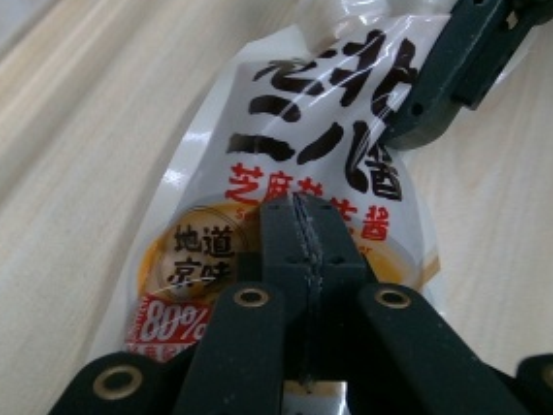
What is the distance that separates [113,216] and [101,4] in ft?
0.266

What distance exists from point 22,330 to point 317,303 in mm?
79

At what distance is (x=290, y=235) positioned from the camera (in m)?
0.079

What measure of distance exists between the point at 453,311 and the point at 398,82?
3.08 inches

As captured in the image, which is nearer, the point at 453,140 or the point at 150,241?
the point at 150,241

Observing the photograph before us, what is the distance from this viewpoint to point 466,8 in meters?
0.087

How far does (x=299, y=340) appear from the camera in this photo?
0.248 feet

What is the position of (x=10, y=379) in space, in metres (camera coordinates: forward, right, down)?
(0.099, -0.065, 0.042)

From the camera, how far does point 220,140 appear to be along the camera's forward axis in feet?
0.310

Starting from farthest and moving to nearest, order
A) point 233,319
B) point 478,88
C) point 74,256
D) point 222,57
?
1. point 222,57
2. point 74,256
3. point 478,88
4. point 233,319

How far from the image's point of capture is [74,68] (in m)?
0.135

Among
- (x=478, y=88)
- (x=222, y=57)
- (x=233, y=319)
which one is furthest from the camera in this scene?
(x=222, y=57)

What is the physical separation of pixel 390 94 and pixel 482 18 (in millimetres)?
24

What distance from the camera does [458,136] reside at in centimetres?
16.0

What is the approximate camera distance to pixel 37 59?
5.23 inches

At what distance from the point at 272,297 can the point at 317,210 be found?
2.6 centimetres

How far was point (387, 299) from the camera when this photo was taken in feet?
0.229

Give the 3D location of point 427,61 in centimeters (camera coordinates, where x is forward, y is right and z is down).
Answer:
(8.8, 3.1, -3.0)

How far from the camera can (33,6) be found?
130 mm

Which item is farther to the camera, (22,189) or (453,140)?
(453,140)

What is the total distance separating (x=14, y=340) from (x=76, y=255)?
0.025 metres

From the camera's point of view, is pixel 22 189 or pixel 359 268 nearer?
pixel 359 268

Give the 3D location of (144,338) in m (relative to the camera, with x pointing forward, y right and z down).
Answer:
(0.084, -0.027, 0.027)
